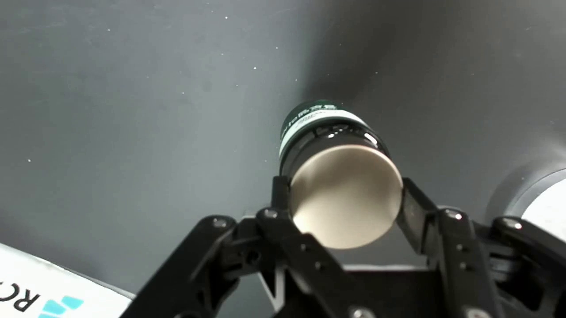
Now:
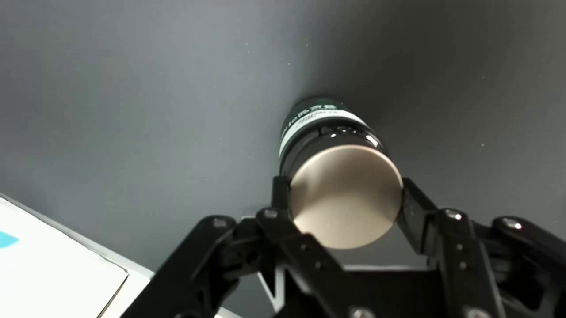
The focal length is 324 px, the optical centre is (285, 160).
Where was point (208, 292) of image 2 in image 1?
on the gripper
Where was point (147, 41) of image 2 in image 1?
[167, 156]
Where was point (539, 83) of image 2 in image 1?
[442, 154]
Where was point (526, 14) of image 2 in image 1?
[423, 112]
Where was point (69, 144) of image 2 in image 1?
[117, 229]
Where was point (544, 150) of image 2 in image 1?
[456, 197]
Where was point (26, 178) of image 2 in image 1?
[87, 255]
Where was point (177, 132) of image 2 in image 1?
[193, 213]
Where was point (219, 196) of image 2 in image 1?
hidden
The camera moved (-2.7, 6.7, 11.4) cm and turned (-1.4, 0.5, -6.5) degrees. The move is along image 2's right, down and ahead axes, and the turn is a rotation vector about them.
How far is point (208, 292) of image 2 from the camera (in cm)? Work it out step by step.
In image 1: it moves with the camera, so can't triangulate
Depth by eye ≈ 10.0 cm
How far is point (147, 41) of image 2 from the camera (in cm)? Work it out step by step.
In image 1: (167, 156)
Lens distortion: small
With the camera's turn undone = (167, 156) rotated by (1.4, -0.5, 6.5) degrees = (165, 135)
Parallax in y = 135 - 41 = 94 px
Pixels from centre = 135 - 160 = -25 px
Depth = (focal length × move down - pixels from centre × move ahead) / parallax = (324 × 6.7 - (-25) × 11.4) / 94 = (2170.8 - (-285)) / 94 = 2455.8 / 94 = 26.1 cm
